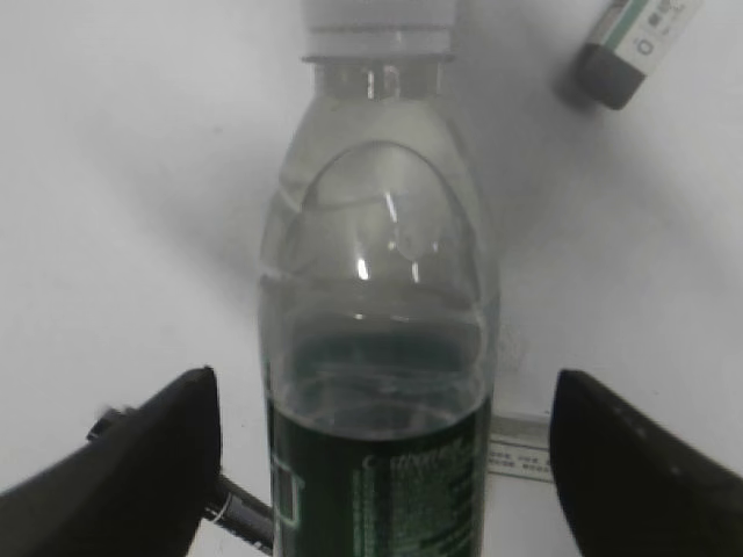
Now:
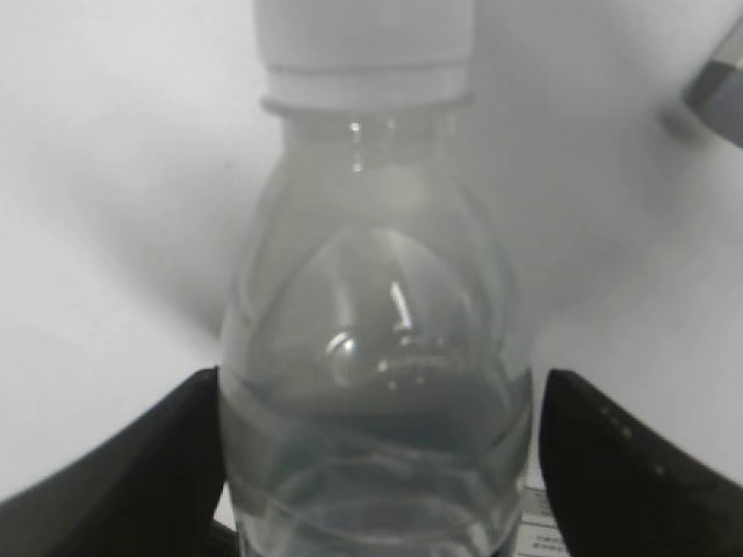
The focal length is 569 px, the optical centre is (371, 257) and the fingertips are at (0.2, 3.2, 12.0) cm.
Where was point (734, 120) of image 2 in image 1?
[606, 85]
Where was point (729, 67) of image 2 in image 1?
[596, 45]
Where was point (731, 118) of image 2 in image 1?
[604, 85]
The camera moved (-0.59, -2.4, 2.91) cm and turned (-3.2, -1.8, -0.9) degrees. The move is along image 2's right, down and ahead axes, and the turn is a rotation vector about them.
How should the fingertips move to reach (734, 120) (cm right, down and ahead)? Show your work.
Match in image 1: (606, 85)
Lens distortion: small
With the camera's turn undone = (606, 85) rotated by (3.2, 1.8, 0.9) degrees = (635, 51)
Shift in x = 635 - 734 = -99 px
Pixels from centre = 635 - 371 = 264 px
Depth = (focal length * move right - pixels from centre * move ahead) / shift = (569 * (-0.59) - 264 * 2.91) / (-99) = (-335.71 - 768.24) / (-99) = -1103.95 / (-99) = 11.2 cm
Right of the camera = (x - centre x) * depth / focal length = (734 - 371) * 11.2 / 569 = 7.1 cm
Down from the camera = (y - centre y) * depth / focal length = (120 - 257) * 11.2 / 569 = -2.7 cm
From the fingertips = (right, down, depth) - fingertips = (7.1, -2.7, 11.2) - (0.2, 3.2, 12.0) = (6.9, -5.9, -0.8) cm
Between the fingers? no
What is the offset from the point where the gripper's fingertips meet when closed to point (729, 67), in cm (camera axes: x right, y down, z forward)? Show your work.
Match in image 1: (596, 45)
Lens distortion: small
With the camera's turn undone = (596, 45) rotated by (3.2, 1.8, 0.9) degrees = (626, 9)
Shift in x = 626 - 729 = -103 px
Pixels from centre = 626 - 371 = 255 px
Depth = (focal length * move right - pixels from centre * move ahead) / shift = (569 * (-0.59) - 255 * 2.91) / (-103) = (-335.71 - 742.05) / (-103) = -1077.76 / (-103) = 10.5 cm
Right of the camera = (x - centre x) * depth / focal length = (729 - 371) * 10.5 / 569 = 6.6 cm
Down from the camera = (y - centre y) * depth / focal length = (67 - 257) * 10.5 / 569 = -3.5 cm
From the fingertips = (right, down, depth) - fingertips = (6.6, -3.5, 10.5) - (0.2, 3.2, 12.0) = (6.4, -6.7, -1.5) cm
Between the fingers? no
